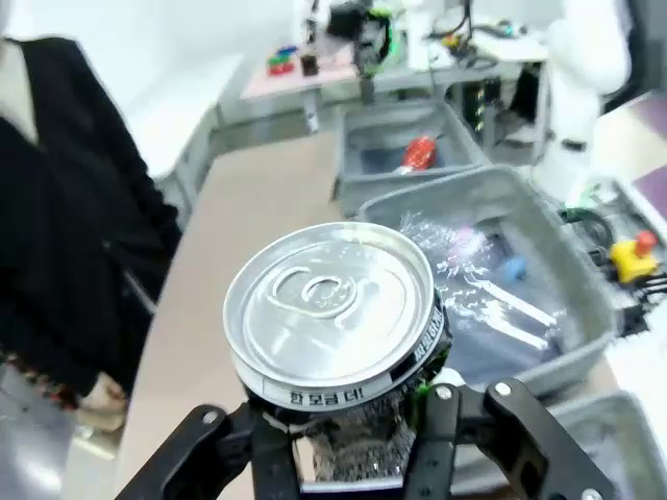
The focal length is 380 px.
How far is the surface at (8, 305) from where the picture was taken (millimeters)? Number only.
433
Can you measure the surface at (279, 436) to the surface at (8, 305) (millimeters)? Number only.
608
Which is more close to camera, the surface at (274, 124) or the surface at (439, 172)?
surface at (439, 172)
Which of the surface at (279, 436) and the surface at (167, 426) is the camera farther from?
surface at (167, 426)
If I'm looking through this camera, how far away is the surface at (596, 351) (millimeters)? Number only.
274
What's the distance to the surface at (252, 46) from the camera position (millimeters)? Number only.
2921
